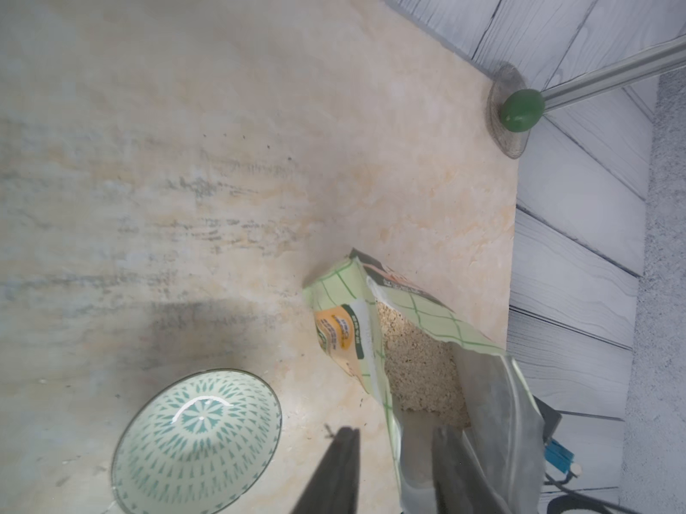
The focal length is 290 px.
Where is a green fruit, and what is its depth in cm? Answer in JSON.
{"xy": [522, 111], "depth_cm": 50.6}
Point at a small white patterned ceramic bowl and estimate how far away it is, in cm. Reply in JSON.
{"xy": [199, 441], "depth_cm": 26.5}
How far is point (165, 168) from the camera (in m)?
0.24
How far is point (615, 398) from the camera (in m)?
0.58
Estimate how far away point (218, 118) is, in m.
0.27
